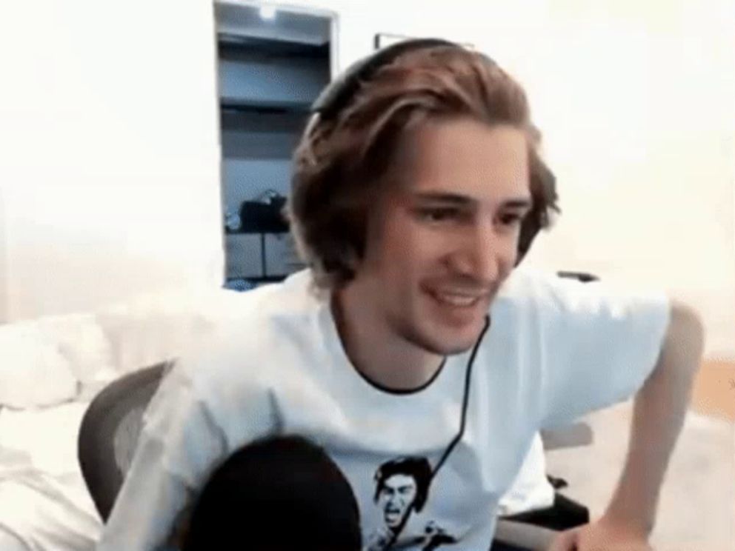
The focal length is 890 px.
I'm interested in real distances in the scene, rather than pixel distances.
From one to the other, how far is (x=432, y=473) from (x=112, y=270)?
4.27ft

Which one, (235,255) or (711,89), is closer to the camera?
(711,89)

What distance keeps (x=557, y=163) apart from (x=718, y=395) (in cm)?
32

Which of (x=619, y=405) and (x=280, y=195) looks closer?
(x=619, y=405)

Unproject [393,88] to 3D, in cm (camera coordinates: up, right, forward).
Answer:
(12, 2, 55)

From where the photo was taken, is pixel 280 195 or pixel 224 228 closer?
pixel 280 195

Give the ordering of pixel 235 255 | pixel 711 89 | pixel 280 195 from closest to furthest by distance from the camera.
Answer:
pixel 711 89, pixel 280 195, pixel 235 255

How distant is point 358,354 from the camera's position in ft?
2.06

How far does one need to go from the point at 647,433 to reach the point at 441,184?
203 mm

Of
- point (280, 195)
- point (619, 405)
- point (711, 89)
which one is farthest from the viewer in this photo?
point (280, 195)

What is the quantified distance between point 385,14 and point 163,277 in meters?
0.71

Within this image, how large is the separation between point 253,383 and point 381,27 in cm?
132

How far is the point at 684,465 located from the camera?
342 mm

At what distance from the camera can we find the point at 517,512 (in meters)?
1.09

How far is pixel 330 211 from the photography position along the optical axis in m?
0.62

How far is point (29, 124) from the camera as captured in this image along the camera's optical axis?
1.69 meters

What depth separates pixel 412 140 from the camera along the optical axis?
55 centimetres

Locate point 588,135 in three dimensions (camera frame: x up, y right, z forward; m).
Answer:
(0.07, 0.11, 0.44)

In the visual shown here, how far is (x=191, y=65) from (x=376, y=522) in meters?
1.41

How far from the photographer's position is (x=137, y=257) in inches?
72.1

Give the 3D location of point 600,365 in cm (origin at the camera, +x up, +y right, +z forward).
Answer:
(-7, 18, 68)

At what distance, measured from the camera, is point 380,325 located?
2.06 ft

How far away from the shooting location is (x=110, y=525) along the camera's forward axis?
1.95ft
